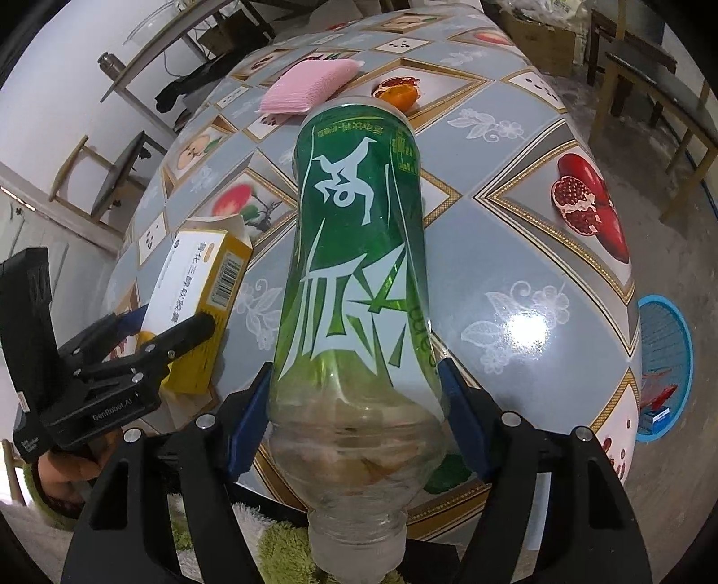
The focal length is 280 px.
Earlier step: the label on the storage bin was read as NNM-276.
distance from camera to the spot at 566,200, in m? 0.125 meters
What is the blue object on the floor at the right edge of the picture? It is a blue plastic basket.
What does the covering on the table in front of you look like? It is a grey-blue tablecloth printed with fruit, white flowers and gold-edged diamond shapes.
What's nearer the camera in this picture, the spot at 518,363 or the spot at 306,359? The spot at 306,359
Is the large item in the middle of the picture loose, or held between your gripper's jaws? Held between the jaws
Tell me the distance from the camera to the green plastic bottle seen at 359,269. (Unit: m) 0.098 meters
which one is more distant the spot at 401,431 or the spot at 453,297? The spot at 453,297
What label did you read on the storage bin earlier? NNM-276
